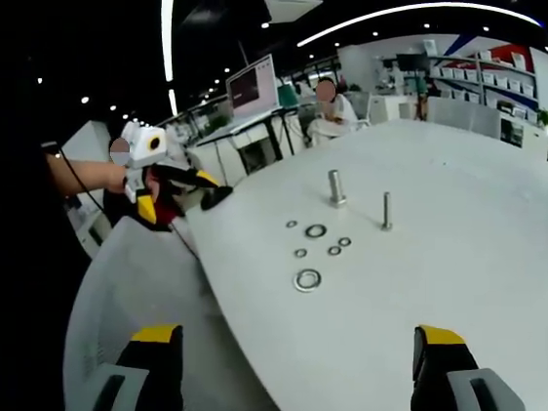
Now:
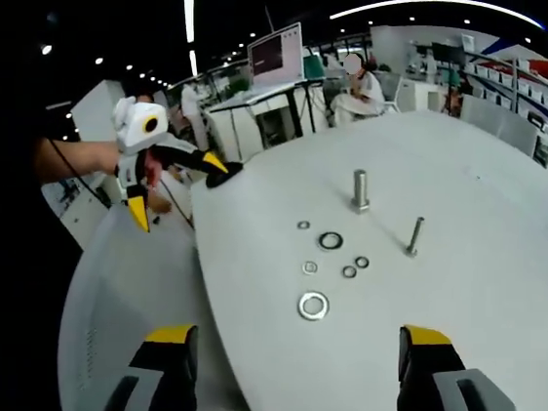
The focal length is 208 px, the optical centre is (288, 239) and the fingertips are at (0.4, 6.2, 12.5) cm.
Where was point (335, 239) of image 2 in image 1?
[320, 229]
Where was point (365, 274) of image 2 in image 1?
[348, 250]
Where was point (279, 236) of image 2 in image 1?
[271, 235]
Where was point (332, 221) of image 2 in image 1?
[316, 216]
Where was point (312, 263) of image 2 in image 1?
[302, 249]
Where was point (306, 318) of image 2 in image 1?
[301, 291]
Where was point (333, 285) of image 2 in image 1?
[322, 262]
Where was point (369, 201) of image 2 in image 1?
[345, 196]
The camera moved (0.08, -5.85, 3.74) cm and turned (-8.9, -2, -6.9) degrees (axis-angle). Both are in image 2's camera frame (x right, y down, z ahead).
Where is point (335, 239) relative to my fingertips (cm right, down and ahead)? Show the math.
Match in image 1: (320, 229)
Lens distortion: small
Without the rotation = (320, 229) rotated by (8.9, 2, 6.9) degrees = (331, 201)
Parallax in y = 201 - 239 = -38 px
Pixels from centre = 201 - 239 = -38 px
Depth = (focal length * move down - pixels from centre * move ahead) / parallax = (208 * (-5.85) - (-38) * 3.74) / (-38) = (-1216.8 - (-142.12)) / (-38) = -1074.68 / (-38) = 28.3 cm
Right of the camera: about 6.6 cm
Down from the camera: about 0.1 cm
From the fingertips = (right, down, depth) - fingertips = (6.6, 0.1, 28.3) - (0.4, 6.2, 12.5) = (6.2, -6.1, 15.8) cm
Between the fingers? no
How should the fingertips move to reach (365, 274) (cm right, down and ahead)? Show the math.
Match in image 1: (348, 250)
Lens distortion: small
Without the rotation = (348, 250) rotated by (8.9, 2, 6.9) degrees = (356, 225)
Parallax in y = 225 - 274 = -49 px
Pixels from centre = 225 - 239 = -14 px
Depth = (focal length * move down - pixels from centre * move ahead) / parallax = (208 * (-5.85) - (-14) * 3.74) / (-49) = (-1216.8 - (-52.36)) / (-49) = -1164.44 / (-49) = 23.8 cm
Right of the camera: about 9.4 cm
Down from the camera: about 4.3 cm
From the fingertips = (right, down, depth) - fingertips = (9.4, 4.3, 23.8) - (0.4, 6.2, 12.5) = (9.0, -1.9, 11.3) cm
Between the fingers? no
